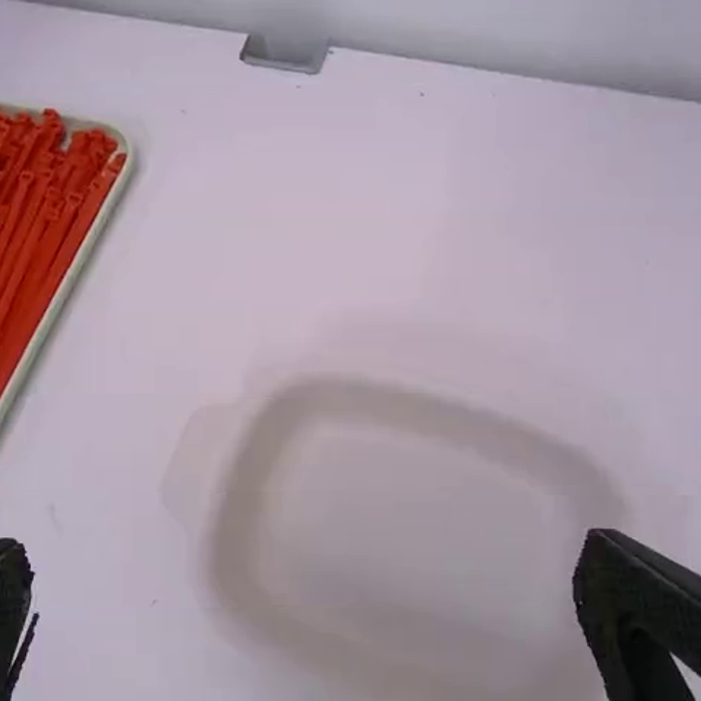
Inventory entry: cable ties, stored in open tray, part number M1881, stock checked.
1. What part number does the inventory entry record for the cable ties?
The recorded part number is M1881.
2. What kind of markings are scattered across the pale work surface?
Small dark specks.
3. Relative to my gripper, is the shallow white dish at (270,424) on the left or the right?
left
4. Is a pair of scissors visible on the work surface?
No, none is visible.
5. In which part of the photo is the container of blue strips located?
The strips are red, not blue; they are at the left.
